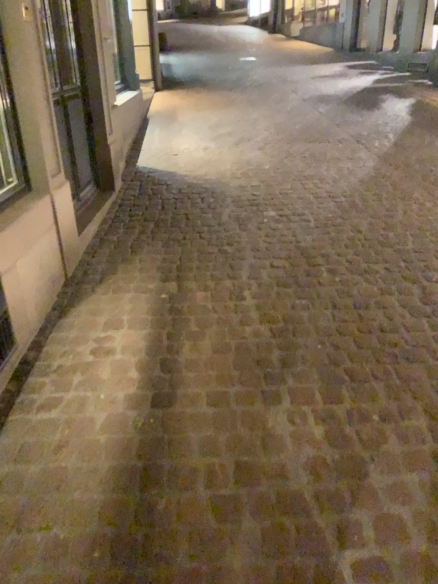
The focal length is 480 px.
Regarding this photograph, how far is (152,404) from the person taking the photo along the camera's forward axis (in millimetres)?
1783

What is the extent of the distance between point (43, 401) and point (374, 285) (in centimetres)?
169

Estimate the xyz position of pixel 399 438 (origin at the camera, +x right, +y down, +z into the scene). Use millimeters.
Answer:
(615, 518, 1638)

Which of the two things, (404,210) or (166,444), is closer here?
(166,444)

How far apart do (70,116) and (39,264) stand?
1475 mm

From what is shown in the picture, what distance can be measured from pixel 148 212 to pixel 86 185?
1.50ft

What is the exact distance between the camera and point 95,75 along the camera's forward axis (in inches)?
133

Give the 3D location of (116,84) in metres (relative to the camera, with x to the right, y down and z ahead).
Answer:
(-0.88, -1.73, 4.16)

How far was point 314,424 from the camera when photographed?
5.54 feet

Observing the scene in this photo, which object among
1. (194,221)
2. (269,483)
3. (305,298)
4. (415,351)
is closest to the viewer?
(269,483)

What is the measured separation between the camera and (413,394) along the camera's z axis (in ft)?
5.93

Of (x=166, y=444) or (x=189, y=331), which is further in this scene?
(x=189, y=331)

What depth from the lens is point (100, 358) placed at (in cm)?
202

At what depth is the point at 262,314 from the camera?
2291 millimetres

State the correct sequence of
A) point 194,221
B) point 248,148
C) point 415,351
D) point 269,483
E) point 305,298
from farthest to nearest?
point 248,148 > point 194,221 > point 305,298 > point 415,351 > point 269,483

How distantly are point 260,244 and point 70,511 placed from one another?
195 cm

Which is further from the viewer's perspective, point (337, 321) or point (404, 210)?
point (404, 210)

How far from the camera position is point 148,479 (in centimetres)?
150

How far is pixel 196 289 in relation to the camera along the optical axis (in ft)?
8.20

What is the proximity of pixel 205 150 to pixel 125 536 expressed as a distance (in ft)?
13.1

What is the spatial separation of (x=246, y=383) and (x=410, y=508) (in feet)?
2.31

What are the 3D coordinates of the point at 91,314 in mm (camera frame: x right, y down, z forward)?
(-607, 140, 2309)

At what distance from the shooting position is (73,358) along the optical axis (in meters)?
2.02
